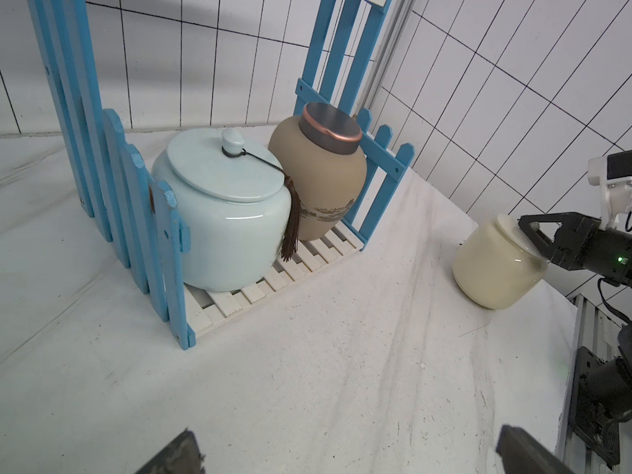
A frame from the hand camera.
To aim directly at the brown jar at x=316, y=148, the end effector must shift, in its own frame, up.
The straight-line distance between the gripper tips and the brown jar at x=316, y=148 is 290 mm.
